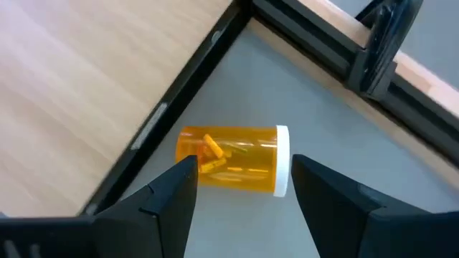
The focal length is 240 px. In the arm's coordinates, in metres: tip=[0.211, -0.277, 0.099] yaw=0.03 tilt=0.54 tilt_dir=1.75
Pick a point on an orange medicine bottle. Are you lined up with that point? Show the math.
Orange medicine bottle: at (233, 160)
Spot straight below the gripper: (250, 168)
Offset right in the picture ≈ -0.010 m
Offset up in the picture ≈ 0.003 m
Picture right, in the arm's axes = (cos(yaw), sin(yaw)) = (cos(0.03), sin(0.03)) = (1.000, 0.030)
Picture up, in the arm's axes = (-sin(yaw), cos(yaw)) = (-0.030, 1.000)
Move = offset right · picture right + offset up · picture up = -0.010 · (1.000, 0.030) + 0.003 · (-0.030, 1.000) = (-0.010, 0.003) m
New position = tip + move = (0.211, -0.277) + (-0.010, 0.003) = (0.201, -0.274) m
Distance to move = √((-0.010)² + 0.003²) = 0.010 m
Lined up (within 0.02 m)? 0.010 < 0.02, so yes
